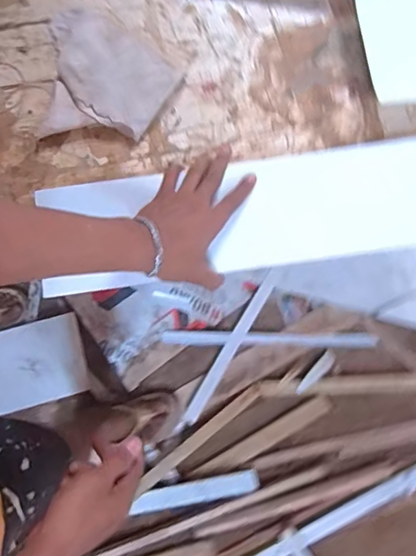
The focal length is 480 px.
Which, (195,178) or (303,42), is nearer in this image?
(195,178)

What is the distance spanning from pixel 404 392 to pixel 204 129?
1.04 meters

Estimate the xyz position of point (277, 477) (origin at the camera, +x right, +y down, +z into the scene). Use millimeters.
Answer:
(163, 475, 1351)

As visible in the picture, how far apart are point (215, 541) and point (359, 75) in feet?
3.81

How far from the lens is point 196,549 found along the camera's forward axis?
133.4 cm

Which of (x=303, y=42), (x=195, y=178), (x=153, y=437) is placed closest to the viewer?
(x=195, y=178)

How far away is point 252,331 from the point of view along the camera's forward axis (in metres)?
1.35

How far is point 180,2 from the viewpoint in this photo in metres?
0.60

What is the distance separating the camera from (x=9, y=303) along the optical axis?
1.29 metres

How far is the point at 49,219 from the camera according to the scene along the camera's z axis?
1.321ft

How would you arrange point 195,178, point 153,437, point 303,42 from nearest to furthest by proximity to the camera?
1. point 195,178
2. point 303,42
3. point 153,437

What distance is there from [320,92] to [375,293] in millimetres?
852

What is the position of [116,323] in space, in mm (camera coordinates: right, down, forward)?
(-250, 113, 1318)

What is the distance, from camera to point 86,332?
1311mm

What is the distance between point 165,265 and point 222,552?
1.07m

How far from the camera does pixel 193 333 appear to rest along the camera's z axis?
133.6cm

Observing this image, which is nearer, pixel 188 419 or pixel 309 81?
pixel 309 81

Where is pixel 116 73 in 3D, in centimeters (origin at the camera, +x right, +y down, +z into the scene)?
(-11.5, -25.8, 56.1)

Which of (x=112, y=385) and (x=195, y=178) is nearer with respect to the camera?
(x=195, y=178)

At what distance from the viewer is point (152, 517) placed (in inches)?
51.88

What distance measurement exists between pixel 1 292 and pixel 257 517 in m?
0.86

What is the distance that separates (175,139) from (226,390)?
88.4 centimetres

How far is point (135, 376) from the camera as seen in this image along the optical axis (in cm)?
133.0
